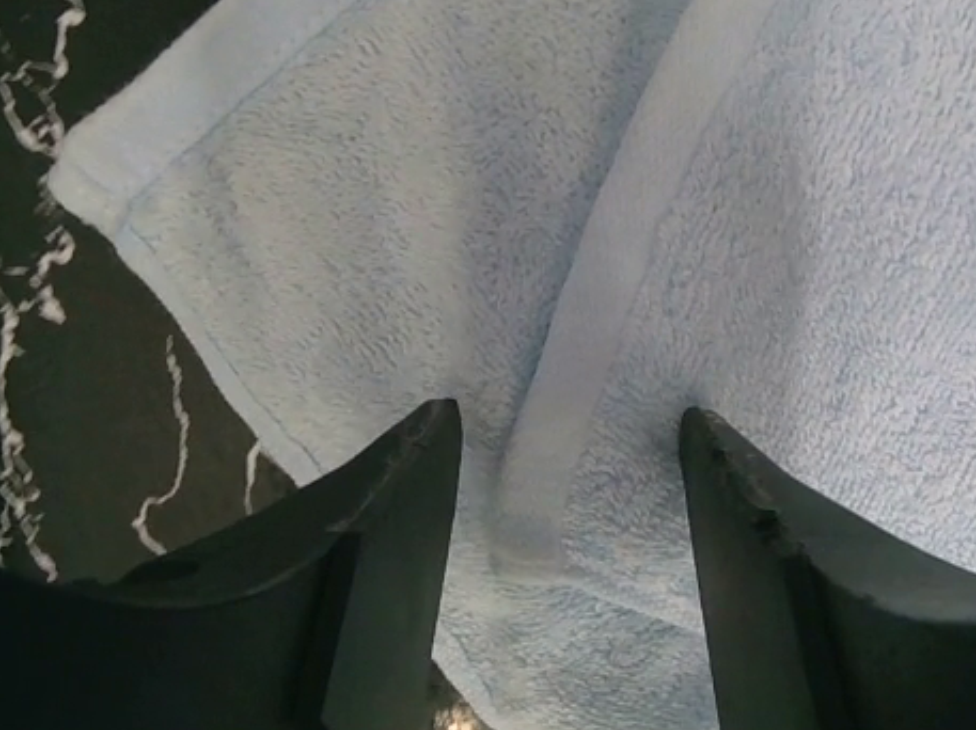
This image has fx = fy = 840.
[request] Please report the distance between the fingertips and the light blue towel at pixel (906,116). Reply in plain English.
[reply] Distance from the claw tips to the light blue towel at pixel (906,116) is estimated at 0.077 m.
